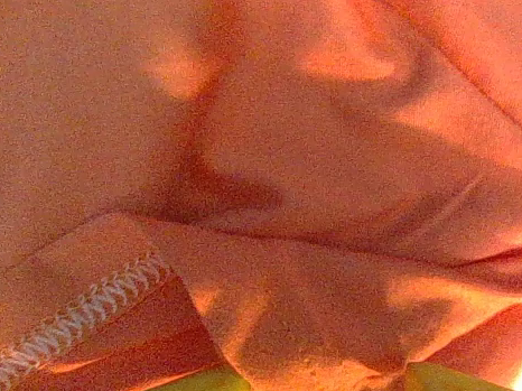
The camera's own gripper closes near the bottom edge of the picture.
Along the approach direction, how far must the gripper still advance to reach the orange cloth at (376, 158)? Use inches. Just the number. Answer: 1.0
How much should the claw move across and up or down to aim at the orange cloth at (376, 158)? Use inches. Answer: 0.4 right, 1.7 up
